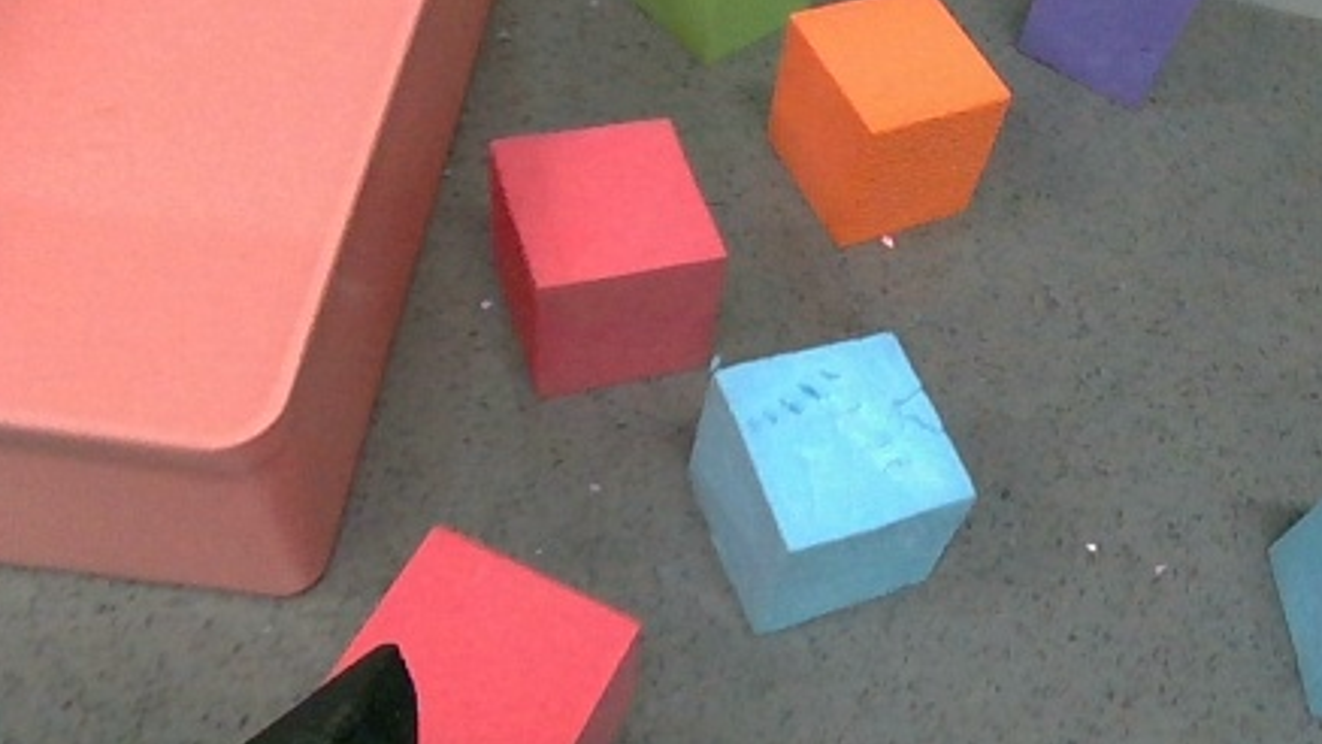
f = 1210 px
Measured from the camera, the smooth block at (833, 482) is 33 cm away.
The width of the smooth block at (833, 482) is 8 cm.
